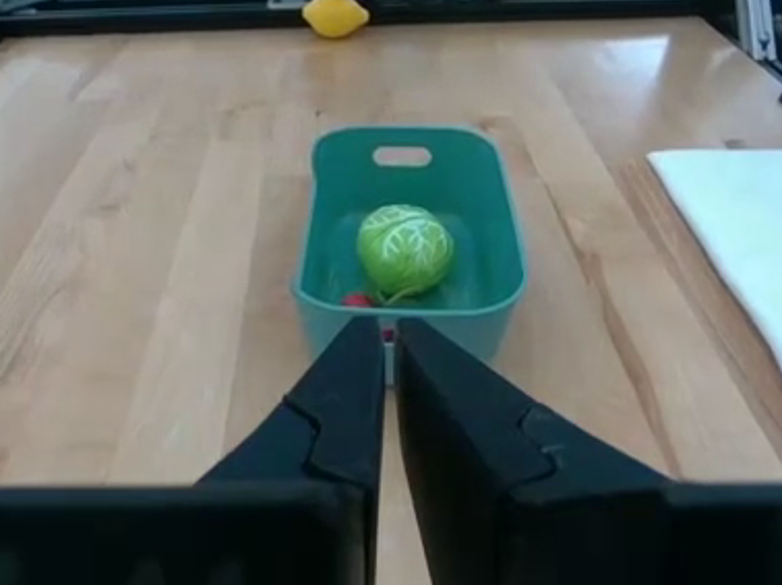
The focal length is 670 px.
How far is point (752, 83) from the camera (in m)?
0.54
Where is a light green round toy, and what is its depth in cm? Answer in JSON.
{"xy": [404, 242], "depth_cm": 32.6}
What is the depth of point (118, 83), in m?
0.58
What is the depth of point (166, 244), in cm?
40.0
